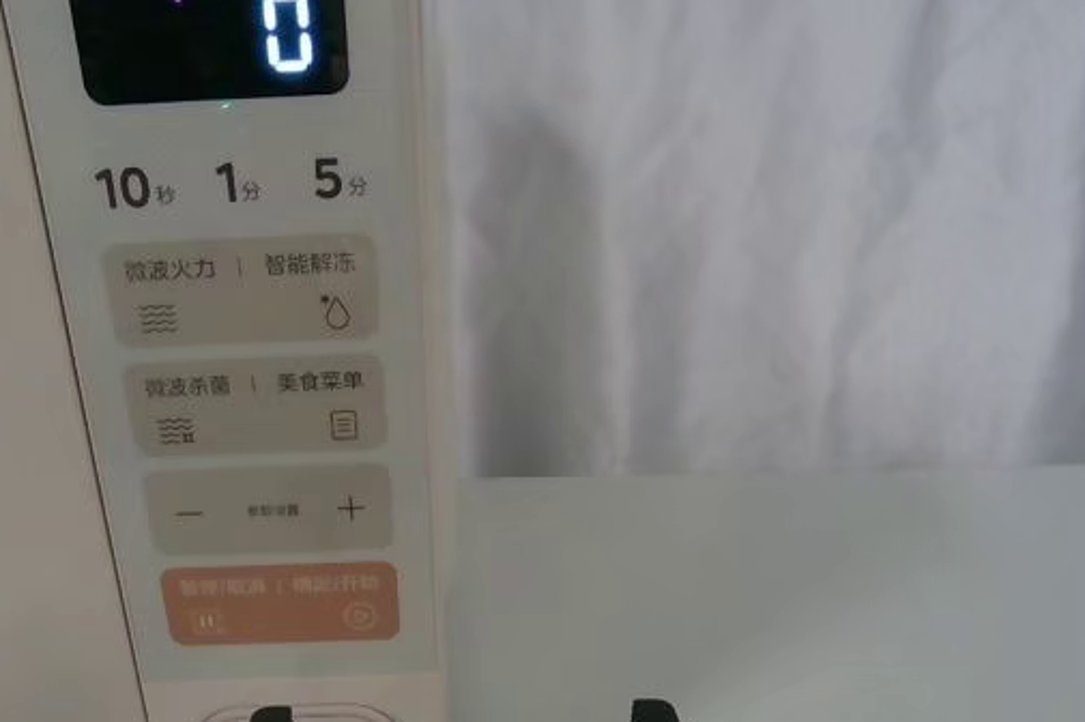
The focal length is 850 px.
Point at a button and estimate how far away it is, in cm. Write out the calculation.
Position in the image: (325, 508)
Endpoints: (150, 515), (390, 506)
Size in the image = sqrt((390 - 150)**2 + (515 - 506)**2) = 240 px
Physical size ~ 5.8 cm
Distance = focal length * physical size / size in the image = 850 * 5.8 / 240 = 20.5 cm
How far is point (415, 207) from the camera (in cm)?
17.7
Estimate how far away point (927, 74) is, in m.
0.47
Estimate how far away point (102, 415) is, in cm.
19.5
